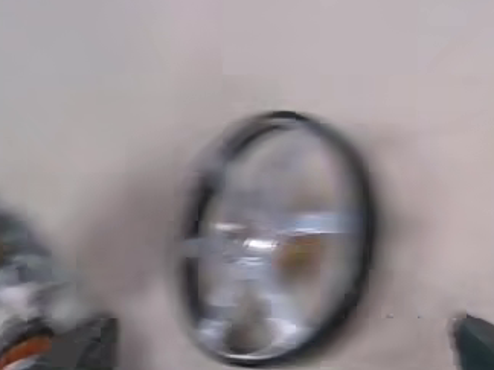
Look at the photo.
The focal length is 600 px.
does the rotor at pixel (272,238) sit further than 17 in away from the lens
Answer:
No
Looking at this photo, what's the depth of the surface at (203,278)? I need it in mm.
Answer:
Maybe 192 mm.
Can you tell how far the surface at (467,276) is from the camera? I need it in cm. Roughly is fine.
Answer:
Around 15 cm.
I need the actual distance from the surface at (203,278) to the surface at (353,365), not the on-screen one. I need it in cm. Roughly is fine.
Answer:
Looks like 6 cm.
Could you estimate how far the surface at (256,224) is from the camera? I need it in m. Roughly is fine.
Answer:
The surface at (256,224) sits about 0.18 m away.
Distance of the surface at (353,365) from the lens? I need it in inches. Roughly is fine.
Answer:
Looks like 6 in.
